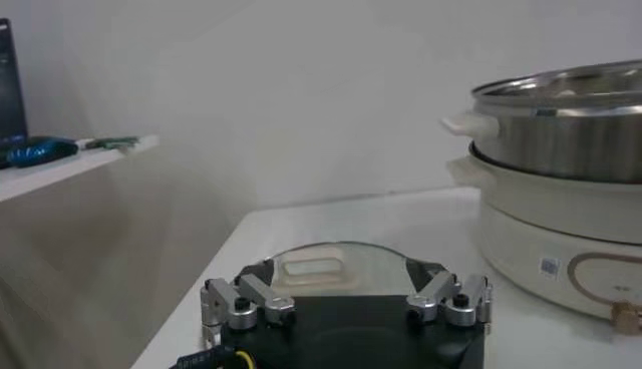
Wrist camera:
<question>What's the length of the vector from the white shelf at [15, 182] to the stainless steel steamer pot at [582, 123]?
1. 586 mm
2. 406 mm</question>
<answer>1</answer>
